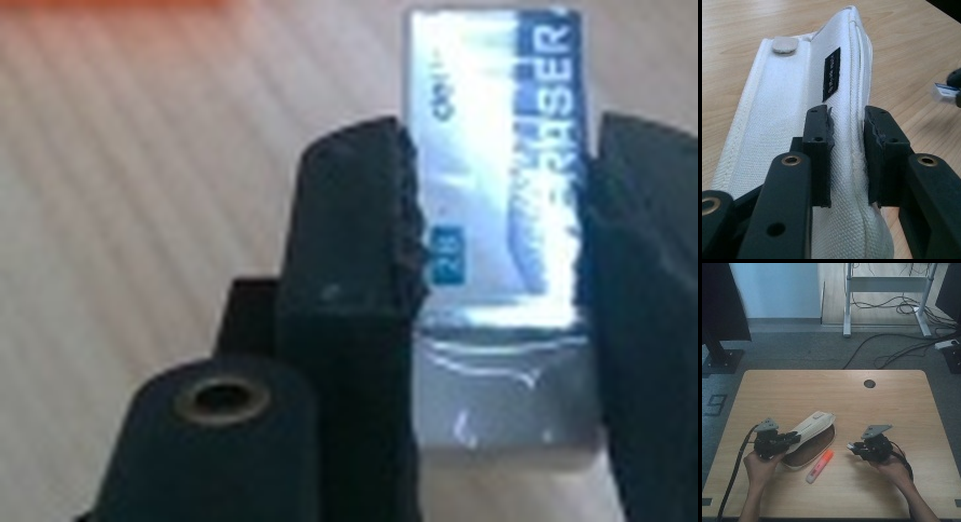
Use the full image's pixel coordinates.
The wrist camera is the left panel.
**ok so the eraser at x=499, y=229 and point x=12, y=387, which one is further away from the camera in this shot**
point x=12, y=387

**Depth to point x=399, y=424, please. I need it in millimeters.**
77 millimeters

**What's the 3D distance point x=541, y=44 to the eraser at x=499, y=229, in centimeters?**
1.6 centimeters

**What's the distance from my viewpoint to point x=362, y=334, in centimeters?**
7.5 centimeters

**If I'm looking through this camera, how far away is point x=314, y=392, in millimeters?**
72 millimeters

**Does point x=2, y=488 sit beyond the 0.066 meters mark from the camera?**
yes

